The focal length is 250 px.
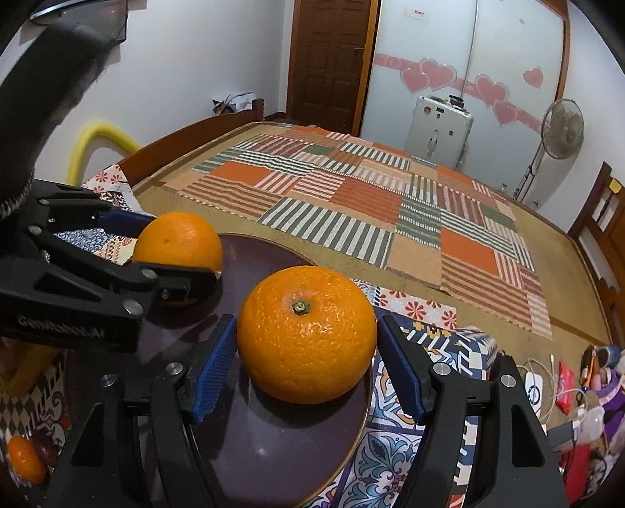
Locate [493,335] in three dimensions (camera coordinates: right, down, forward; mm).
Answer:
(358, 157, 369)

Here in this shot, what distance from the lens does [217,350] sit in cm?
8.3

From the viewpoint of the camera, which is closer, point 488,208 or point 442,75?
point 488,208

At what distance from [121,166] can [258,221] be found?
1.591 ft

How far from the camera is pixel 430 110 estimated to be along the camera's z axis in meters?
1.175

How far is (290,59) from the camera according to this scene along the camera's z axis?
1997 millimetres

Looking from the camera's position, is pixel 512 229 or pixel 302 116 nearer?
pixel 512 229

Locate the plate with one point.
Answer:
(273, 441)

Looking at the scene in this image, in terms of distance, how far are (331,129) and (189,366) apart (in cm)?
270.6

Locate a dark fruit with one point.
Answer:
(45, 449)

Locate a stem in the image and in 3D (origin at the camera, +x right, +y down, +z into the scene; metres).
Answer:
(301, 307), at (-0.004, 0.021, 0.094)

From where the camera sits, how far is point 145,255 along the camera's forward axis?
0.399 feet

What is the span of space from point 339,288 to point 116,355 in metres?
0.149

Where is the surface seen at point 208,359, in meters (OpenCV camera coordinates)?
(-0.037, 0.038, 0.077)

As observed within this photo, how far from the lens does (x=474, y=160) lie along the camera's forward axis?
1496 mm

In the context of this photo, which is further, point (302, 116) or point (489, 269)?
point (302, 116)

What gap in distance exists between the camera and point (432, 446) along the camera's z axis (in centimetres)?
4.1

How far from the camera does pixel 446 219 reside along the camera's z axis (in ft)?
2.077

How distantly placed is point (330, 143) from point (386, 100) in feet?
3.339

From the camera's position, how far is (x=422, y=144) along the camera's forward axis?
1.333 meters
